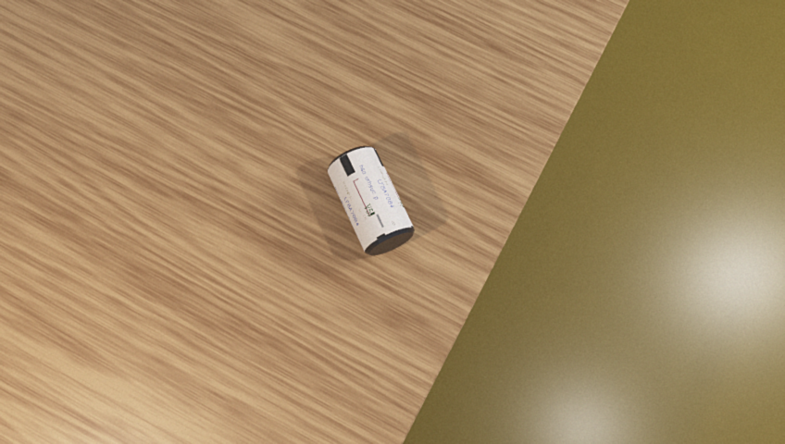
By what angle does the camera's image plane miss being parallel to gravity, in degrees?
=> 72
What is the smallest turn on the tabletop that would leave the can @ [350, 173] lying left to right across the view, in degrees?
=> 65
